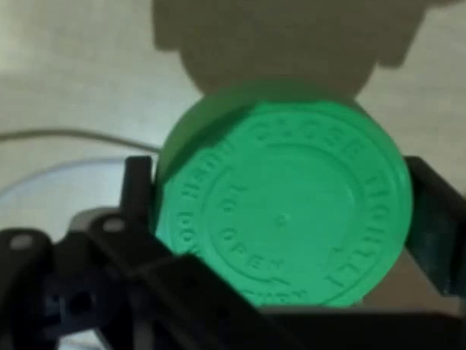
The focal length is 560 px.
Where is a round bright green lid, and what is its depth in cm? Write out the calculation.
Location: (282, 178)
Opposite edges: (177, 122), (393, 262)
Size in the image = √((393 − 177)² + (262 − 122)²) = 257 px
Real size ≈ 7.1 cm
Depth = focal length × real size / size in the image = 560 × 7.1 / 257 = 15.5 cm
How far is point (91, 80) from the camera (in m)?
0.207
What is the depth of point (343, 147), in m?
0.146
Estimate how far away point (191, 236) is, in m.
0.154
